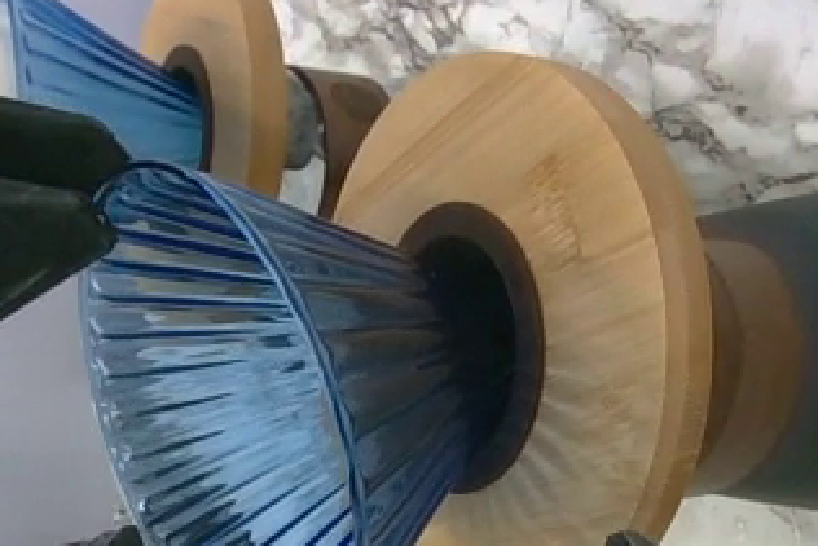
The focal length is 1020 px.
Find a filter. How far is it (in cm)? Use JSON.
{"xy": [76, 68], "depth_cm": 29.4}
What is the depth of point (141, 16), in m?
0.747
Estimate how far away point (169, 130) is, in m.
0.322
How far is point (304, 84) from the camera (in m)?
0.345
